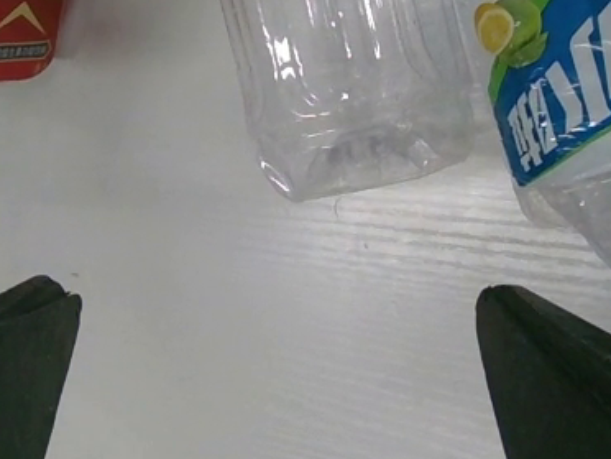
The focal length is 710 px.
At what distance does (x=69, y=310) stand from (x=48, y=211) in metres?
0.20

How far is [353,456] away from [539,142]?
0.17 meters

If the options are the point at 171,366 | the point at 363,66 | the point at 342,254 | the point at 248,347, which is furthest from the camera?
the point at 171,366

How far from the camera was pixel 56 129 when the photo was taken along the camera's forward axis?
313mm

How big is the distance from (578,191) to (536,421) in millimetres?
56

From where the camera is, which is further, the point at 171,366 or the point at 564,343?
the point at 171,366

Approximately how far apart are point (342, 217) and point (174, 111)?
81 mm

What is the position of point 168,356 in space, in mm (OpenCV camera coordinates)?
(-61, 56, 316)

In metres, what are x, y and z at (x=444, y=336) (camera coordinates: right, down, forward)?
(0.048, 0.037, 0.248)

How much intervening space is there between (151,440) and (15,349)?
23.5 cm

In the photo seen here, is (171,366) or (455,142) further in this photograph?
(171,366)

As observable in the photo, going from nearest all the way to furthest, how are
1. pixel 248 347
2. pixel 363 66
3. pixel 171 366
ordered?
pixel 363 66
pixel 248 347
pixel 171 366

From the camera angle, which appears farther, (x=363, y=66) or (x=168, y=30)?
(x=168, y=30)

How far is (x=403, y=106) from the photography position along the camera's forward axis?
179 mm

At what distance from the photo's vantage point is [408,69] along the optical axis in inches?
7.10

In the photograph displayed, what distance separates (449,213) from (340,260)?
4.6 centimetres

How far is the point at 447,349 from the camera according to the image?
9.78 inches

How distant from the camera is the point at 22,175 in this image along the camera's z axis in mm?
332

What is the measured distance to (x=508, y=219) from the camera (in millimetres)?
226

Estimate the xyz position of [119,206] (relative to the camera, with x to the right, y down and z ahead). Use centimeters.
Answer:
(-8.1, -1.0, 30.6)

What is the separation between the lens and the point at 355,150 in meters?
0.18

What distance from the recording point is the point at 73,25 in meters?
0.29

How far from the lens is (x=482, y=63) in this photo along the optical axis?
162 millimetres
